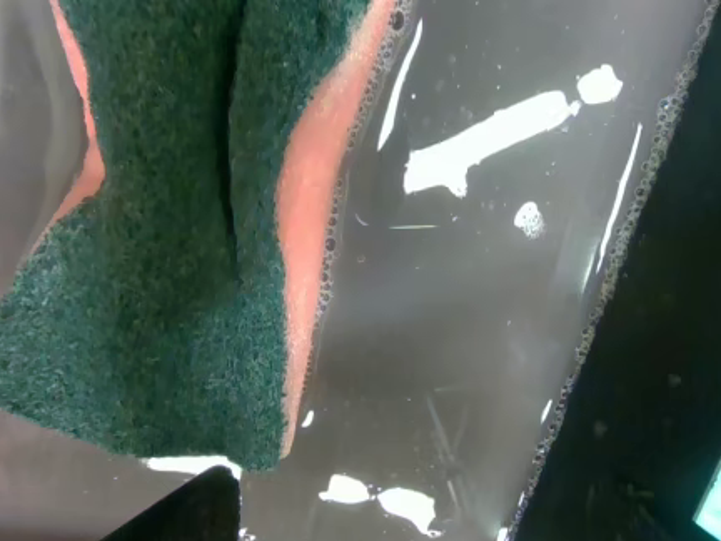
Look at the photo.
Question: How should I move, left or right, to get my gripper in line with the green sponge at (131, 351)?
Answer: left

